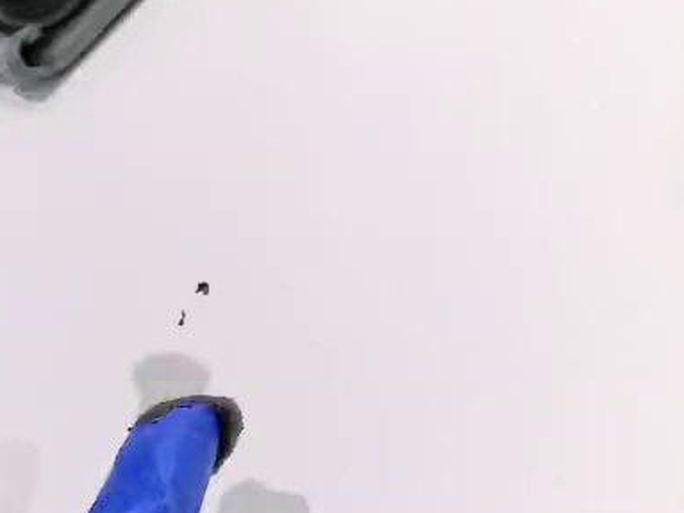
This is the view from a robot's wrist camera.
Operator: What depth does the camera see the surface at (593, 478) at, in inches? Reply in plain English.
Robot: From where the picture was taken, the surface at (593, 478) is about 5.3 inches away.
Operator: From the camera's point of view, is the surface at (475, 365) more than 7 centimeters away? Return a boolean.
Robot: True
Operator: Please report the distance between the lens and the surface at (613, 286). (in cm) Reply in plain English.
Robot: Seen from the camera, the surface at (613, 286) lies at a depth of 14.5 centimeters.
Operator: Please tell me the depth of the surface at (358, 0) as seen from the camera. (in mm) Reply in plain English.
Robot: The range from the camera to the surface at (358, 0) is 193 millimeters.
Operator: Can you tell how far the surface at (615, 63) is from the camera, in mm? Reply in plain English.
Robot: From the lens, the surface at (615, 63) is about 161 millimeters away.
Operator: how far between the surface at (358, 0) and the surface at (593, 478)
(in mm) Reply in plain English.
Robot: The distance separating the surface at (358, 0) and the surface at (593, 478) is roughly 118 millimeters.
